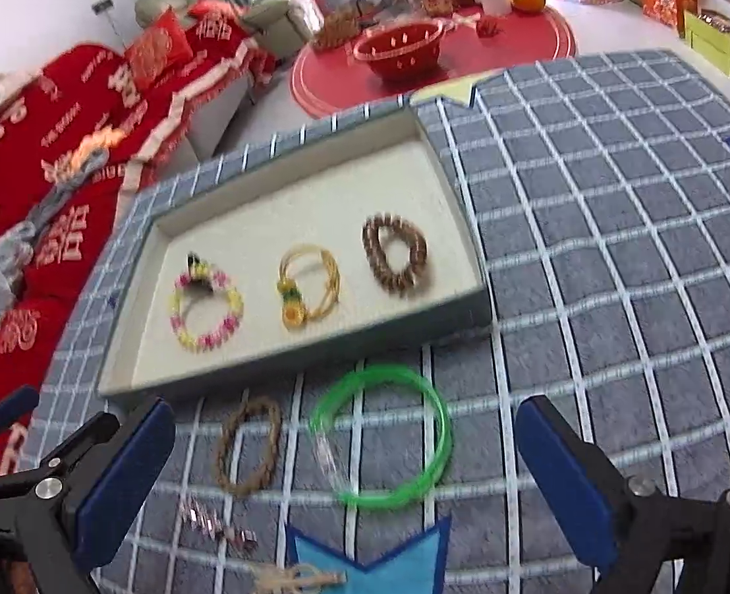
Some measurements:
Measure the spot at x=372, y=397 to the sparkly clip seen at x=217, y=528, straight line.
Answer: About 12.1 cm.
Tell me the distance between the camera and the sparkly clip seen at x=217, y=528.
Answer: Maybe 19.7 cm.
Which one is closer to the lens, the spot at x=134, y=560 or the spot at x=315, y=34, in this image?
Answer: The spot at x=134, y=560.
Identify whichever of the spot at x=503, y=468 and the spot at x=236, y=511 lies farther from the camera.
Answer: It's the spot at x=236, y=511.
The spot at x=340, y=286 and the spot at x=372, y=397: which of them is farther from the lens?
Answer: My answer is the spot at x=340, y=286.
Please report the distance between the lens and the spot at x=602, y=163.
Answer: Close to 25.2 cm.
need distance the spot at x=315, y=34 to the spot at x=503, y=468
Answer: I'd say 115.0 cm.
